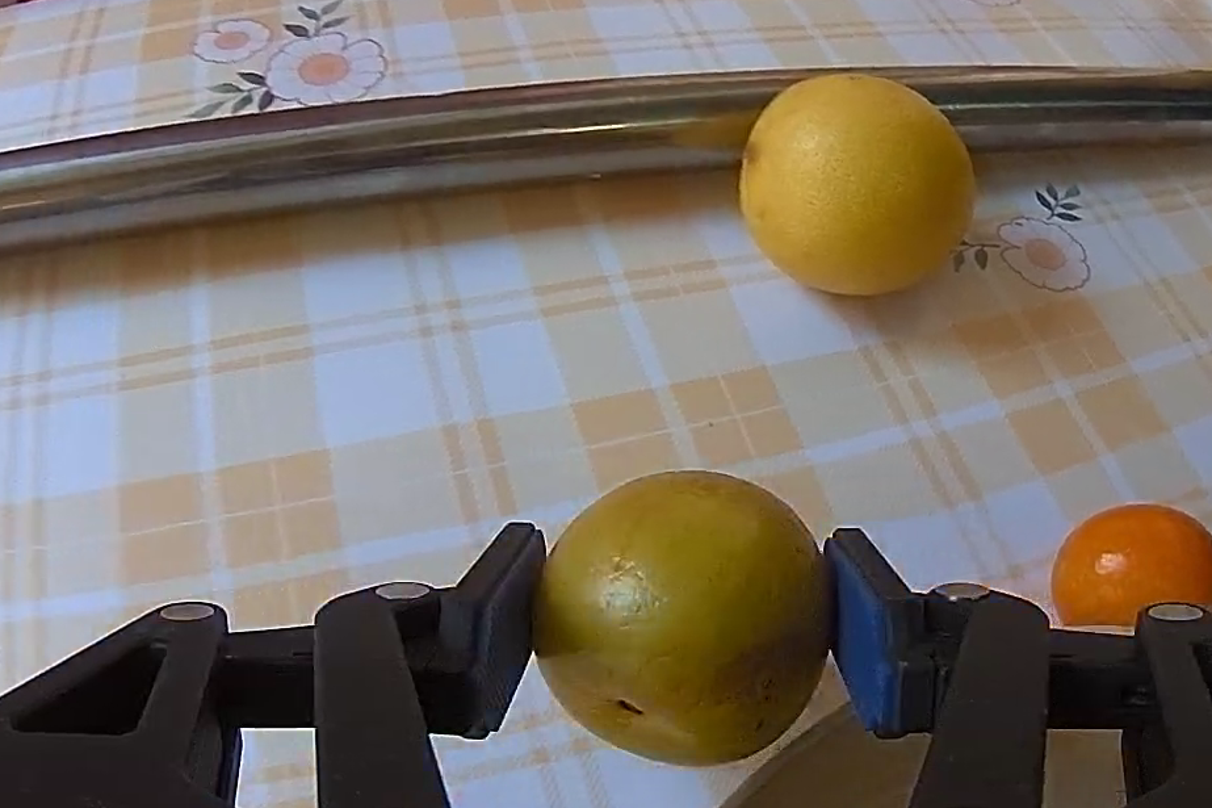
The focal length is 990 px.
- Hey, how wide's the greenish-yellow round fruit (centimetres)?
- roughly 4.1 cm
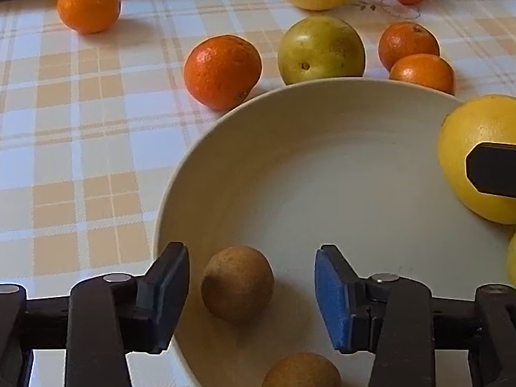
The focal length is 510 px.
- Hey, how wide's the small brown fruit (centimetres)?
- roughly 2.5 cm
